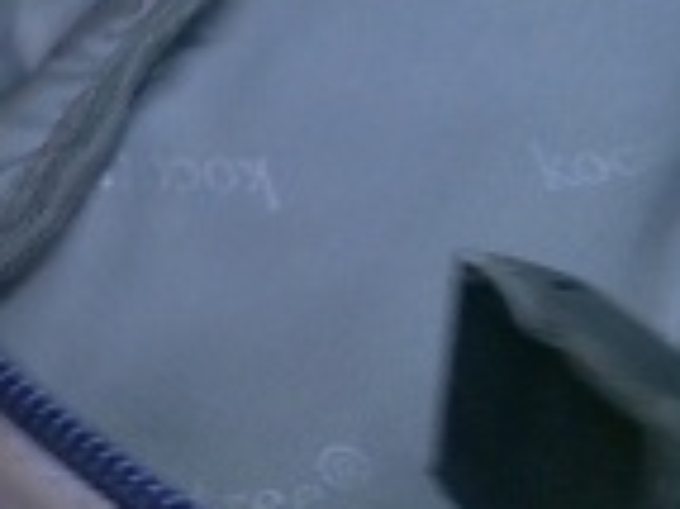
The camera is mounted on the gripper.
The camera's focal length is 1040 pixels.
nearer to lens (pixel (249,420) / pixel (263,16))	pixel (249,420)
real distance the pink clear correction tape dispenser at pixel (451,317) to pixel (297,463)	no pink clear correction tape dispenser in view
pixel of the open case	(515,64)
